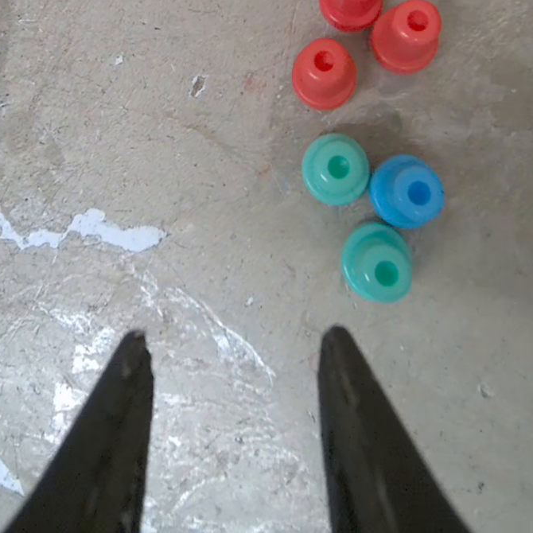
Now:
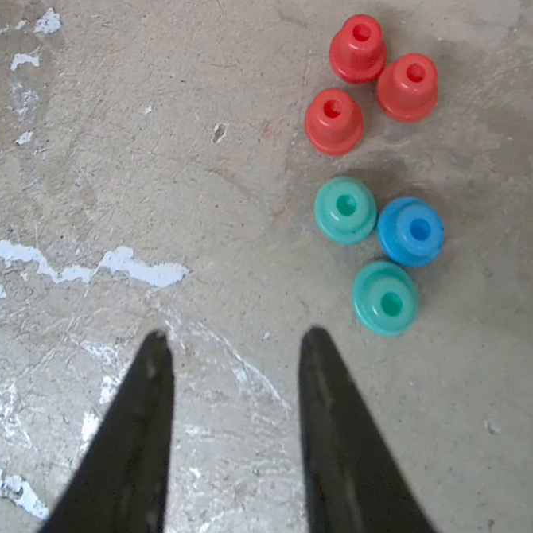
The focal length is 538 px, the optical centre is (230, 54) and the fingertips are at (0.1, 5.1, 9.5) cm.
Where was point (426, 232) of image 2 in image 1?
[426, 196]
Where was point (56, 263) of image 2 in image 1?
[21, 228]
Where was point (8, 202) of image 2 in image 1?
out of view
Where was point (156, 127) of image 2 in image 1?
[128, 80]
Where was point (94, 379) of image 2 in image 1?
[65, 348]
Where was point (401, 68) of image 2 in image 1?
[401, 16]
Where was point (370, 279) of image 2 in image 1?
[362, 244]
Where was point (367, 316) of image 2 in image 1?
[359, 281]
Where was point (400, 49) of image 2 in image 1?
out of view
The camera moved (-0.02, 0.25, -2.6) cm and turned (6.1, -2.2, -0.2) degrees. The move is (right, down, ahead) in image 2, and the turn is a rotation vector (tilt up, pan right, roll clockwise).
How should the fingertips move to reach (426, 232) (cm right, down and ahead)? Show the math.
Same point in image 1: (426, 196)
Lens distortion: small, but non-square pixels can throw off triangulation
Depth ≈ 20.2 cm
Right of the camera ≈ 7.4 cm
Down from the camera ≈ 6.2 cm
Offset = (right, down, depth) - fingertips = (7.4, 6.2, 20.2) - (0.1, 5.1, 9.5) = (7.3, 1.1, 10.7) cm
Would closing now pinch that exact spot? no
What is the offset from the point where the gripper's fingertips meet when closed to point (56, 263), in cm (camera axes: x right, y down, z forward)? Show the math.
Same point in image 1: (21, 228)
Lens distortion: small, but non-square pixels can throw off triangulation
Depth ≈ 25.2 cm
Right of the camera ≈ -8.1 cm
Down from the camera ≈ 9.1 cm
Offset = (right, down, depth) - fingertips = (-8.1, 9.1, 25.2) - (0.1, 5.1, 9.5) = (-8.2, 4.0, 15.7) cm
Would closing now pinch that exact spot? no
